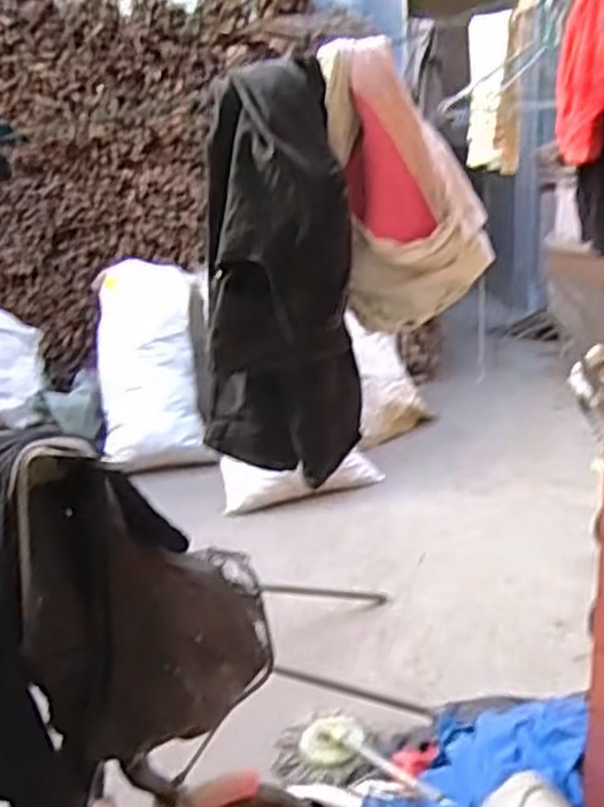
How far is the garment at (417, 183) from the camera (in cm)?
93.7
